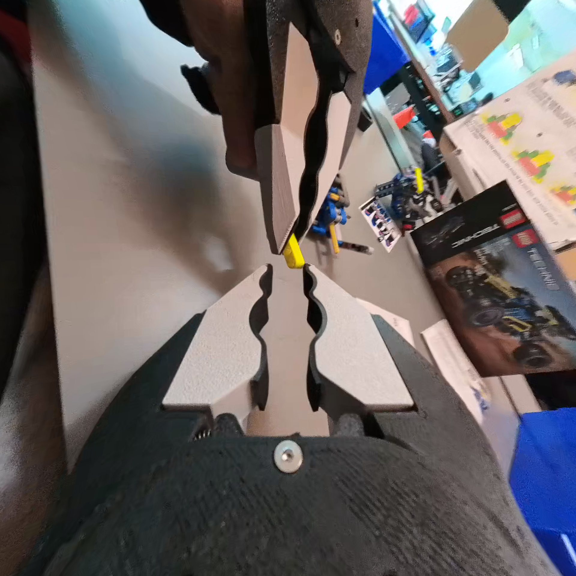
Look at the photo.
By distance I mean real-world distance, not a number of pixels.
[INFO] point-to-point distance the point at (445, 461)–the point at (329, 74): 18.5 cm.
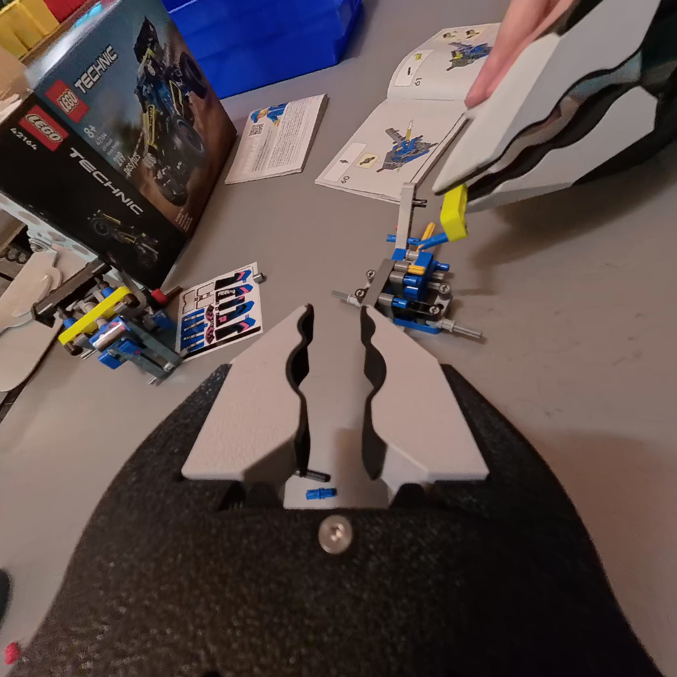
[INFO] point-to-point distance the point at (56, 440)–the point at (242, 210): 27.1 cm.
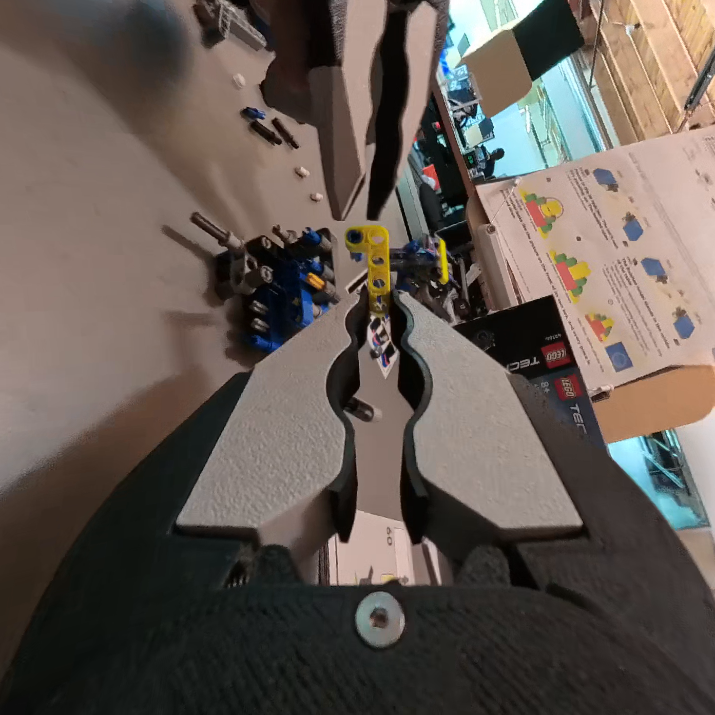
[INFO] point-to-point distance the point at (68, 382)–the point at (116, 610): 7.7 cm.
